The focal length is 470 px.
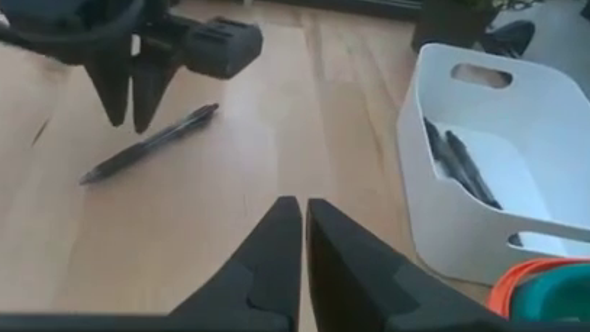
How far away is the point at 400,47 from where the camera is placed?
1.866ft

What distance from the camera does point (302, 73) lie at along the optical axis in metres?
0.49

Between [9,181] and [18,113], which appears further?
[18,113]

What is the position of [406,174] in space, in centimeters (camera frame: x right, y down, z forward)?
(9.0, 0.7, 39.3)

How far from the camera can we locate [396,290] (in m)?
0.07

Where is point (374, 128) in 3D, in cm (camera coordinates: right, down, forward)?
(7.3, -3.6, 44.7)

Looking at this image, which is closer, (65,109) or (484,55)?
(65,109)

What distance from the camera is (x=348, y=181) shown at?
38.8 centimetres

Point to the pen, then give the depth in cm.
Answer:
(152, 142), 36.6 cm

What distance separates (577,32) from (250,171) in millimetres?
3067

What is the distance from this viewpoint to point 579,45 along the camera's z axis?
2695 millimetres

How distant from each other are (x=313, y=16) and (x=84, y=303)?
43.6 centimetres

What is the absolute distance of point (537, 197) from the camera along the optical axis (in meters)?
0.42

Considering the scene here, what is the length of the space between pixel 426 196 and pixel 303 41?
0.875ft

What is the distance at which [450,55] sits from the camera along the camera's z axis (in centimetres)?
41.6

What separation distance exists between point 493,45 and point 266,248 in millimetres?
575

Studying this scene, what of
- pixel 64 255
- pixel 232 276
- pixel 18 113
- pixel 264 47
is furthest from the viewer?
pixel 264 47

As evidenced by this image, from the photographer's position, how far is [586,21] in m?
2.99
